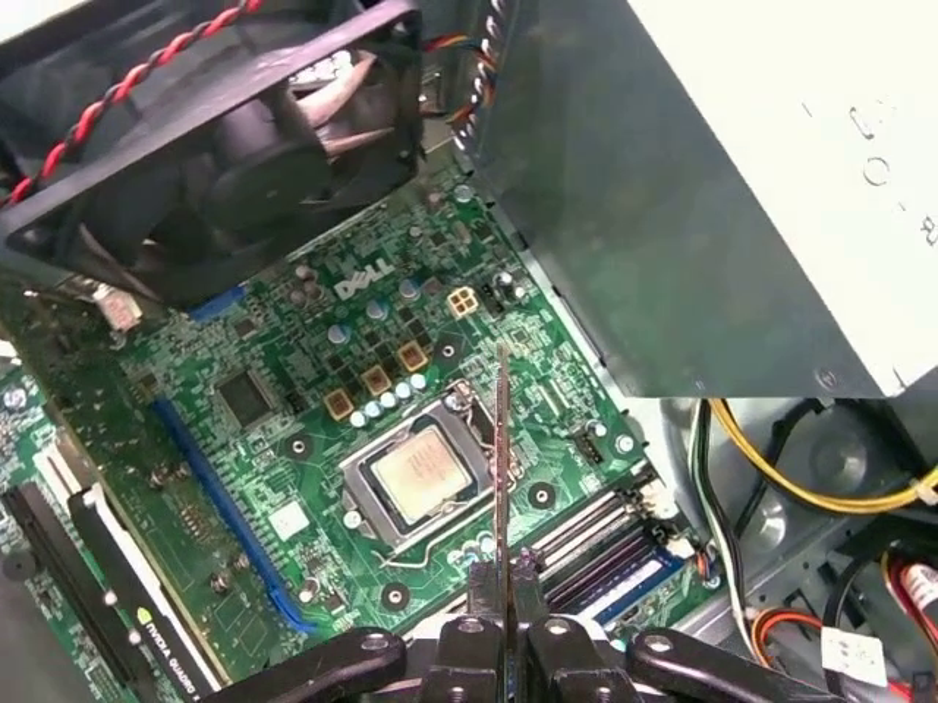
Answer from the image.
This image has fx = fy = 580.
[request] Packing a shelf left to right in the order shown in the photo, does the square metal CPU socket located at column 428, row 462 go in before or after the black fan?
(a) after
(b) before
[reply] (a)
[request] A pointer held at the square metal CPU socket should indicate the black fan. Which way in the image does it aim horizontally, right or left?
(a) right
(b) left
[reply] (b)
[request] If this photo were flipped upside down, would the square metal CPU socket appear above the black fan?
(a) no
(b) yes
[reply] (b)
